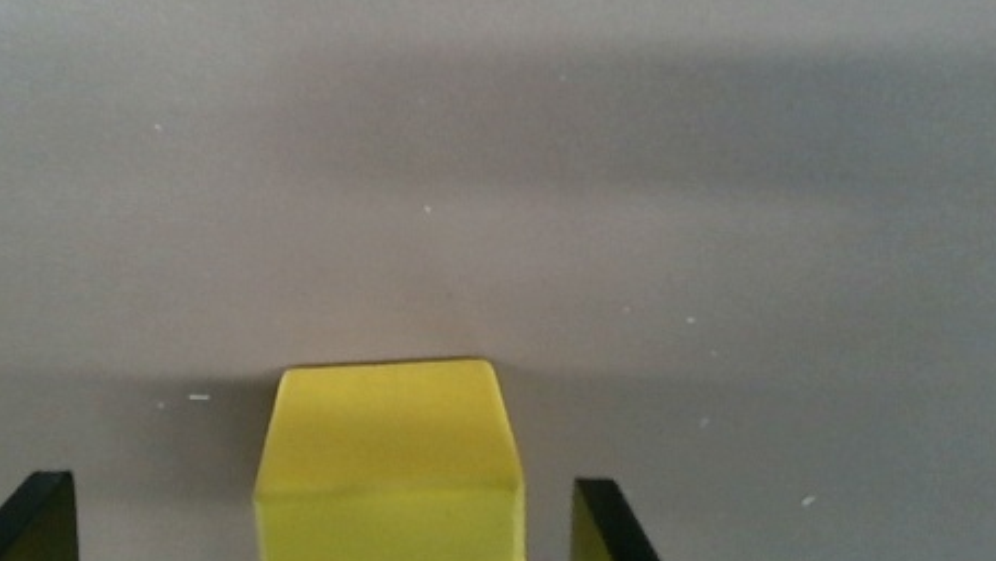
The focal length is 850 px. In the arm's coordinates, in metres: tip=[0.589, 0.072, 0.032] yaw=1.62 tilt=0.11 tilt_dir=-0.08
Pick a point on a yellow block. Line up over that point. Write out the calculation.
Yellow block: at (389, 481)
Spot straight below the gripper: (332, 498)
Error right in the picture ≈ 0.011 m
Error up in the picture ≈ 0.006 m
Picture right, in the arm's axes = (cos(yaw), sin(yaw)) = (cos(1.62), sin(1.62)) = (-0.049, 0.999)
Picture up, in the arm's axes = (-sin(yaw), cos(yaw)) = (-0.999, -0.049)
Move = error right × picture right + error up × picture up = 0.011 × (-0.049, 0.999) + 0.006 × (-0.999, -0.049) = (-0.007, 0.011) m
Target = tip + move = (0.589, 0.072) + (-0.007, 0.011) = (0.582, 0.083) m
Length of the move = √((-0.007)² + 0.011²) = 0.013 m
Lined up before the move (within 0.02 m)? 0.013 < 0.02, so yes
